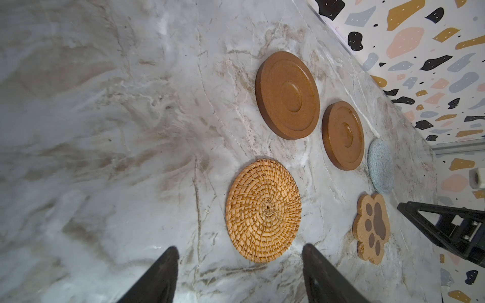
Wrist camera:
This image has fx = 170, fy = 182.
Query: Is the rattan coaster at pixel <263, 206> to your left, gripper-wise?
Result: Nope
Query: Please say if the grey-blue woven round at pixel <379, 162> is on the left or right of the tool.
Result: Right
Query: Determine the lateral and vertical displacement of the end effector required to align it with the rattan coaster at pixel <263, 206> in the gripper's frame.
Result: Right: 2.7 centimeters; down: 4.4 centimeters
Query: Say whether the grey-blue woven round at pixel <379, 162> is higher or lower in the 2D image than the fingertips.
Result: Higher
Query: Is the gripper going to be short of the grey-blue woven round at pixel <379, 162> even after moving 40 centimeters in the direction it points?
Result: Nope
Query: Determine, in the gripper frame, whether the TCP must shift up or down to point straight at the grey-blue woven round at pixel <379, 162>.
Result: Down
